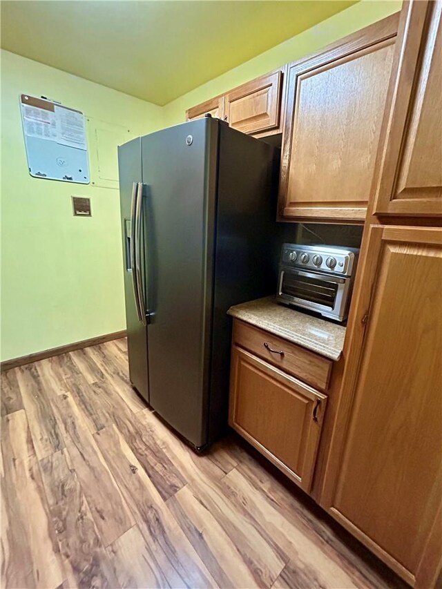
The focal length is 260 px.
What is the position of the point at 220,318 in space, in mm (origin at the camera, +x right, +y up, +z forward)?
(-2, -128, 1368)

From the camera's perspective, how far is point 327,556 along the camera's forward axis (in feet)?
3.56

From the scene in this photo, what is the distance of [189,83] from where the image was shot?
2174 mm

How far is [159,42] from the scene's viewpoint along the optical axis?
1.67 meters

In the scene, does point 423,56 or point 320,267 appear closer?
point 423,56

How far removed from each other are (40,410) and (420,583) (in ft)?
7.21

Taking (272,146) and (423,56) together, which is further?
(272,146)

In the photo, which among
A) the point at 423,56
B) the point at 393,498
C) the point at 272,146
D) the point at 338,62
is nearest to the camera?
the point at 423,56

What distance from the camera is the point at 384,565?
107cm

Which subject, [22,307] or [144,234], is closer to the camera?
[144,234]

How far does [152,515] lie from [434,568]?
3.57 feet

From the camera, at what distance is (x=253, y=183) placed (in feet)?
4.38

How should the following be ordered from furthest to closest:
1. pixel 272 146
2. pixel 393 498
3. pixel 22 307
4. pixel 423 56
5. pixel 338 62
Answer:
pixel 22 307 → pixel 272 146 → pixel 338 62 → pixel 393 498 → pixel 423 56

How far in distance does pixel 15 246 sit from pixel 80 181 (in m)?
0.78

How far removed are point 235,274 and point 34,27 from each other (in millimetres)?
1957

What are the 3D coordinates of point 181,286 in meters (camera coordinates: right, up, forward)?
(-0.20, 0.04, 1.36)

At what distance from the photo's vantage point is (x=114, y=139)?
2.45 meters

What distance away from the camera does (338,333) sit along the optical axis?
113 cm

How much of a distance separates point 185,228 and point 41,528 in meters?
1.50

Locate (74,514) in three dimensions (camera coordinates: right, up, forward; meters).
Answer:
(-0.68, -1.02, 1.21)

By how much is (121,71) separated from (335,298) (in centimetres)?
237

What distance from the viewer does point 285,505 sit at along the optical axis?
1.28 m

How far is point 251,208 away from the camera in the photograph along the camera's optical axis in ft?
4.45
